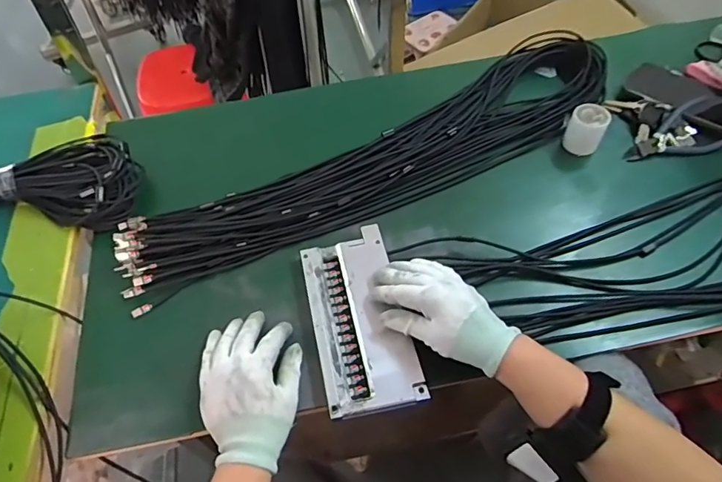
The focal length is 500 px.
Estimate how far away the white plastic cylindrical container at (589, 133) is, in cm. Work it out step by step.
Endpoints: (598, 104), (572, 154)
Physical size ≈ 7.7 cm
Size in pixels = sqrt((598 - 572)^2 + (154 - 104)^2) = 56 px
Depth = focal length * physical size / size in pixels = 500 * 7.7 / 56 = 68.8 cm
